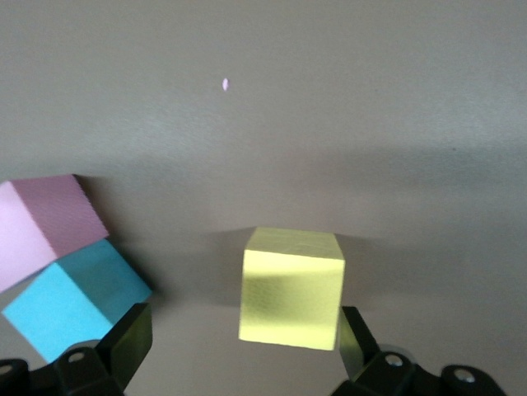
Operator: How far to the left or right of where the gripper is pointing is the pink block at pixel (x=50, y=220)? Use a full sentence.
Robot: Compared with the fingertips, the pink block at pixel (x=50, y=220) sits off to the side by 0.139 metres left.
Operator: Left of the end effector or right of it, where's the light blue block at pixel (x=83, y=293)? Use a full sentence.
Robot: To reach the light blue block at pixel (x=83, y=293), the hand has to go left.
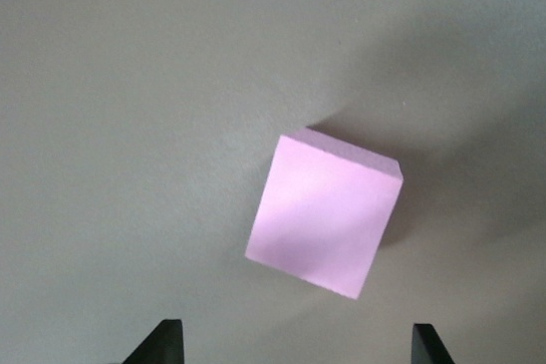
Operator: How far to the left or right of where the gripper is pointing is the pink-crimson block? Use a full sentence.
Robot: Compared with the fingertips, the pink-crimson block sits off to the side by 0.015 metres right.
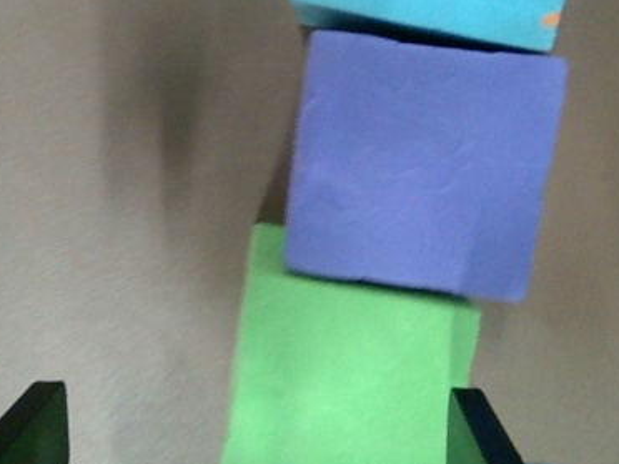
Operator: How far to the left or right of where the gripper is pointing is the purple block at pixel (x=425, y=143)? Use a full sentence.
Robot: Compared with the fingertips, the purple block at pixel (x=425, y=143) sits off to the side by 0.040 metres right.
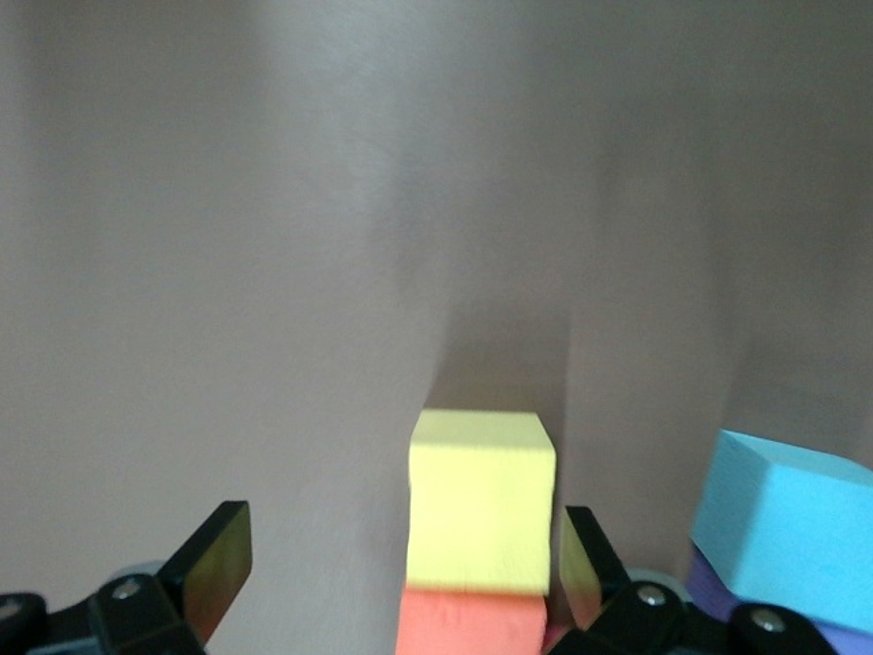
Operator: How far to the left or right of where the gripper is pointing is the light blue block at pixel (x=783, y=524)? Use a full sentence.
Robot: Compared with the fingertips, the light blue block at pixel (x=783, y=524) sits off to the side by 0.148 metres right.
